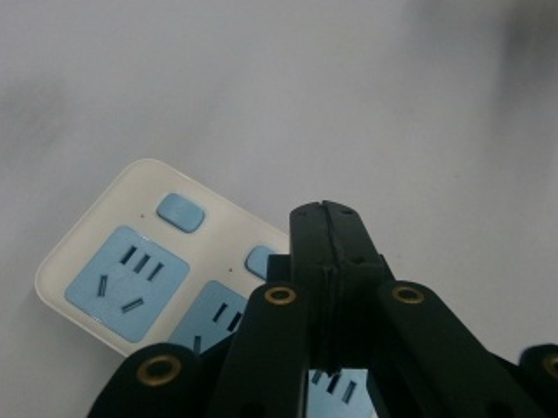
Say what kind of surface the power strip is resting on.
A plain, pale grey-white surface.
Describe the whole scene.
A white power strip with light blue sockets and buttons lies at an angle on a plain, pale surface. A dark gripper with brass-coloured rings at its joints reaches in from the bottom and hides part of the strip. The rest of the surface in view looks empty.
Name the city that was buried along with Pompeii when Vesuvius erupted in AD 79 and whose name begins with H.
The city was Herculaneum.
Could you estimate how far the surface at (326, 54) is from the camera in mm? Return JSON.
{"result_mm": 237}
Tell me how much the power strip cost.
The photo doesn't show what the power strip cost, so I can't tell.
